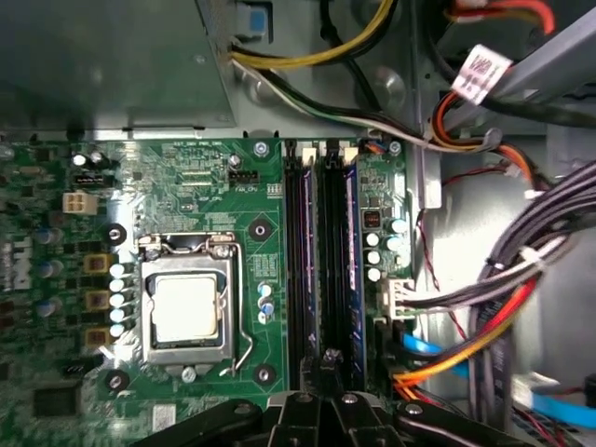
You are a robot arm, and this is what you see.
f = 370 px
Seen from the camera, the processor socket at x=186, y=311 lies at a depth of 18.5 centimetres.
Seen from the camera, the green board at x=186, y=186 lies at a depth of 19.4 centimetres.
Seen from the camera, point x=447, y=378 lies at a depth of 21.0 centimetres.
Seen from the camera, point x=507, y=297 lies at a depth of 15.1 centimetres.
